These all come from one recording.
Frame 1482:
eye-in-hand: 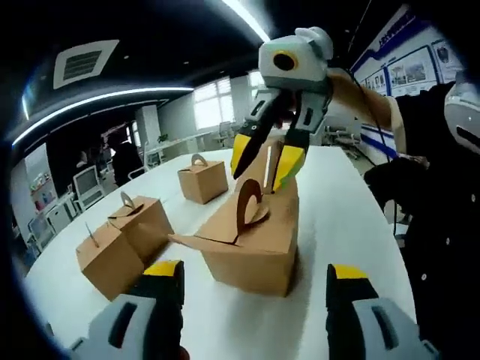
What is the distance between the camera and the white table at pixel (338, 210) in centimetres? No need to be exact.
29 centimetres
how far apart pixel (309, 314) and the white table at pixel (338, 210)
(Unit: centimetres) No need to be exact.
22 centimetres
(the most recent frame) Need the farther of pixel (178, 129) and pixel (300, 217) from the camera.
pixel (178, 129)
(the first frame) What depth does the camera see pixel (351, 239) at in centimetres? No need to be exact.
21 centimetres
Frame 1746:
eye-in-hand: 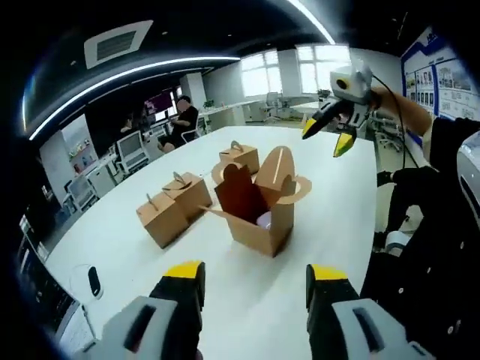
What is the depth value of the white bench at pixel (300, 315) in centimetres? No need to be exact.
18 centimetres
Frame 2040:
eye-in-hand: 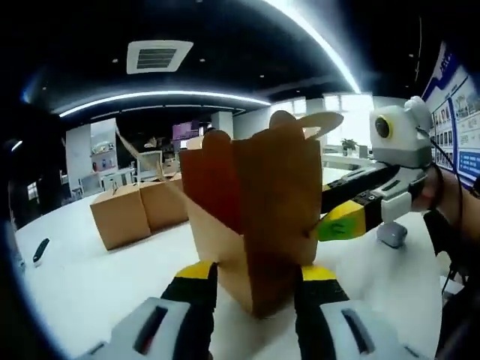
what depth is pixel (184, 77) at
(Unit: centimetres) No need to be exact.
249 centimetres
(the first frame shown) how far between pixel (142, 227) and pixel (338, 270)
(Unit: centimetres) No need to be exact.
27 centimetres
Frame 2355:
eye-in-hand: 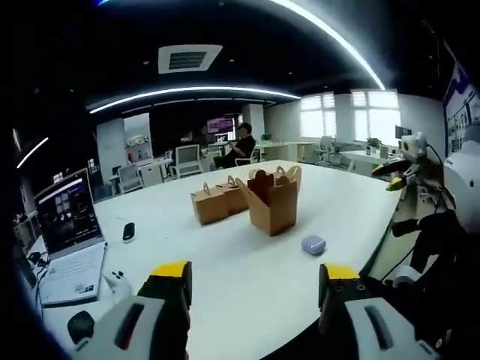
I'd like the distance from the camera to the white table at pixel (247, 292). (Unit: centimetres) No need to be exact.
24 centimetres
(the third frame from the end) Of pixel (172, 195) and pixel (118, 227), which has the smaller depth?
pixel (172, 195)
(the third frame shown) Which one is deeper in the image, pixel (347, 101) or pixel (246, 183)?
pixel (347, 101)
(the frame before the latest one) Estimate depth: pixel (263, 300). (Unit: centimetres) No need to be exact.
9 centimetres
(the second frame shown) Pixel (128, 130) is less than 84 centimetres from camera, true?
nope
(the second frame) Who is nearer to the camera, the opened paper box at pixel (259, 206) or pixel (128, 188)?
the opened paper box at pixel (259, 206)
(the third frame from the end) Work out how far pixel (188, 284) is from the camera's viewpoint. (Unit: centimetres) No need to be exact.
7 centimetres
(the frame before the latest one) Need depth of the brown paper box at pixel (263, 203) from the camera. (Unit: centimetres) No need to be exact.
8 centimetres
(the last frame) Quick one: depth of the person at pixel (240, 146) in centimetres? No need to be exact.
266 centimetres
